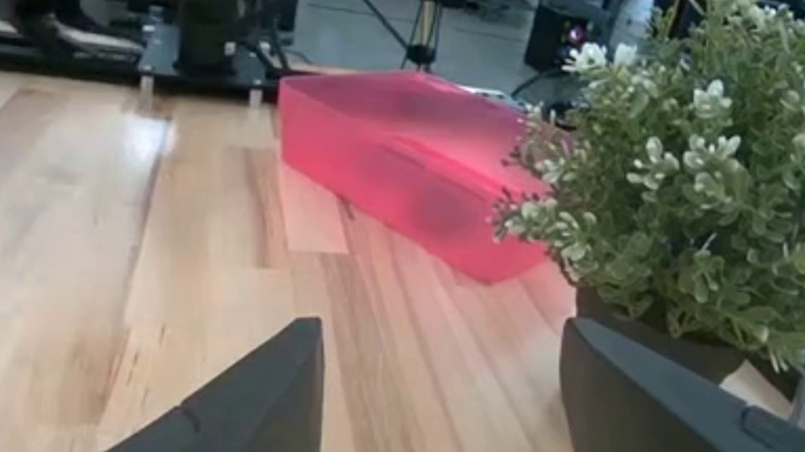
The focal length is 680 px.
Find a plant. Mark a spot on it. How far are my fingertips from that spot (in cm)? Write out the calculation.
Where the fingertips would meet: at (450, 347), depth ≈ 10.9 cm
Plant: at (757, 207), depth ≈ 23.3 cm
Ahead = object depth - fingertip depth = 23.3 - 10.9 = 12.4 cm
Right of the fingertips ≈ 11.8 cm
Down from the fingertips ≈ -2.7 cm
Total distance = sqrt(ahead^2 + right^2 + down^2) = sqrt(12.4^2 + 11.8^2 + (-2.7)^2) = 17.3 cm
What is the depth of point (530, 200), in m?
0.294
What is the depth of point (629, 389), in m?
0.082
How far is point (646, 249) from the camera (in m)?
0.255
